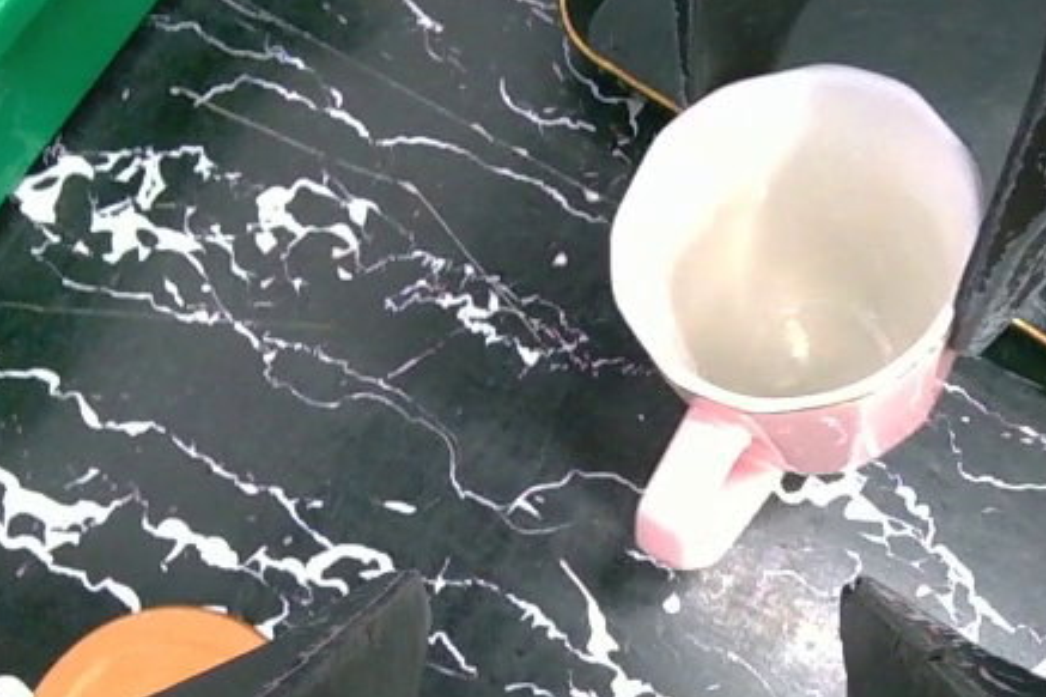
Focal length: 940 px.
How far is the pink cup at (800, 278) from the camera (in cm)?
22.0
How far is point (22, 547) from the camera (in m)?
0.302
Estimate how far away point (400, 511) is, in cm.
30.9
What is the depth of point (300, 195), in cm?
33.1
